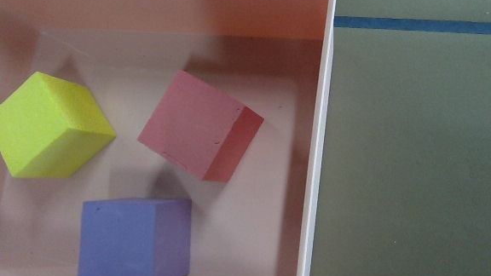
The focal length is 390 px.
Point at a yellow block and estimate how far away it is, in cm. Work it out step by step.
Pixel: (54, 124)
Edges: (6, 164), (89, 92)
Size in the image = √((89 - 6)² + (164 - 92)²) = 110 px
Actual size ≈ 9.1 cm
Distance = focal length × actual size / size in the image = 390 × 9.1 / 110 = 32.3 cm
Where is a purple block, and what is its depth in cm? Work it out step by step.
Pixel: (135, 238)
Edges: (80, 244), (189, 246)
Size in the image = √((189 - 80)² + (246 - 244)²) = 109 px
Actual size ≈ 8.2 cm
Distance = focal length × actual size / size in the image = 390 × 8.2 / 109 = 29.3 cm
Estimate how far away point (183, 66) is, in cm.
36.5
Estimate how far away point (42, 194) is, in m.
0.373
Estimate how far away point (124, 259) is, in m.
0.279
